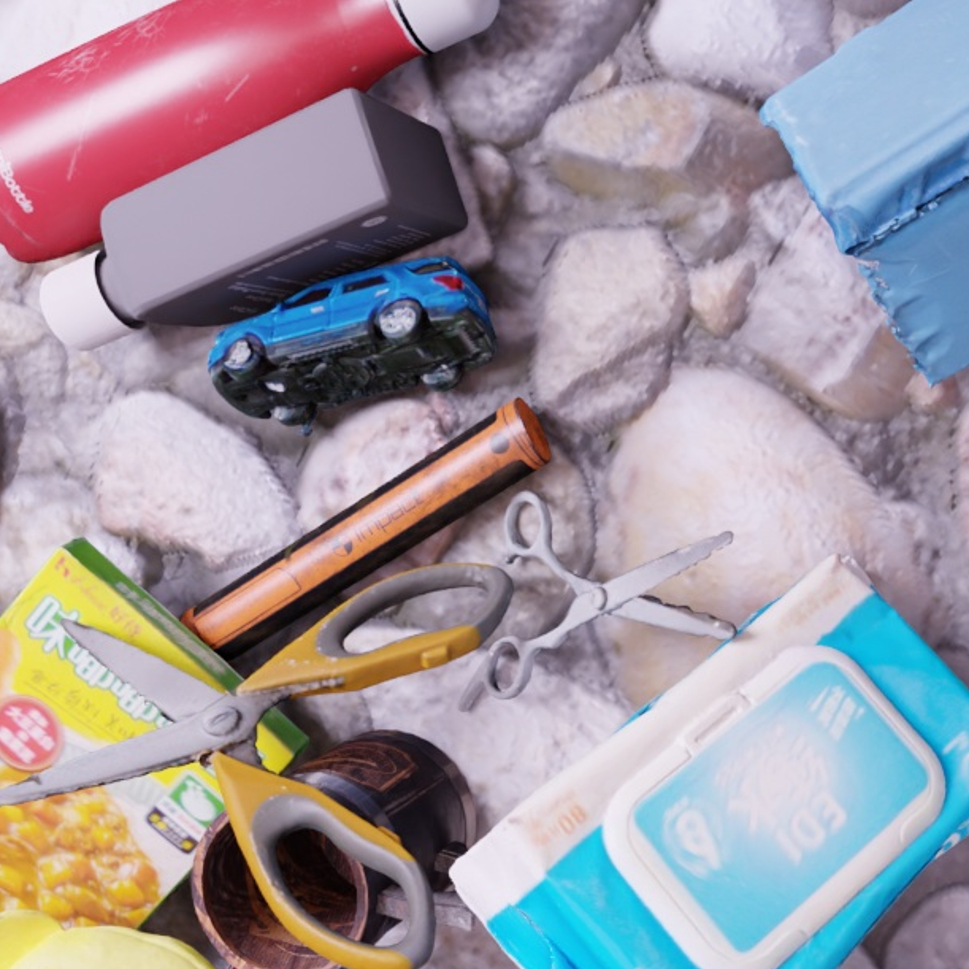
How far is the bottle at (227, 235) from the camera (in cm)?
59.6
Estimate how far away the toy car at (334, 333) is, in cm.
60.3
